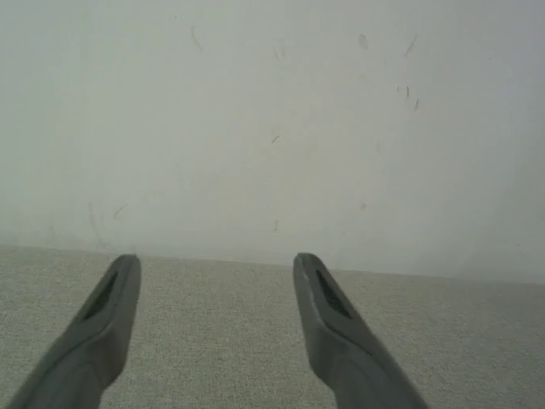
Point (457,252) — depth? Approx. 0.682 metres.
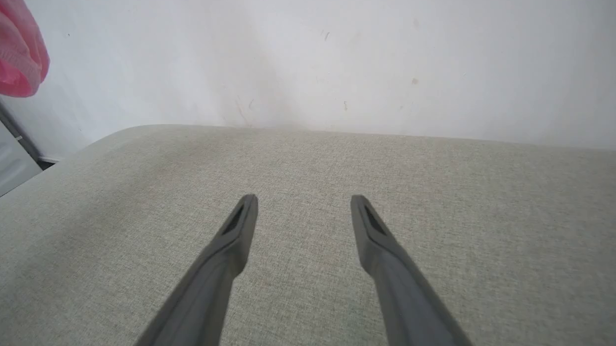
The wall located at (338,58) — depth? Approx. 0.442 metres.
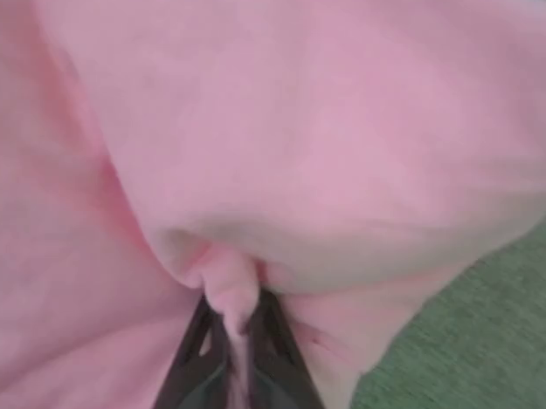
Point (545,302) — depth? Approx. 0.107 metres.
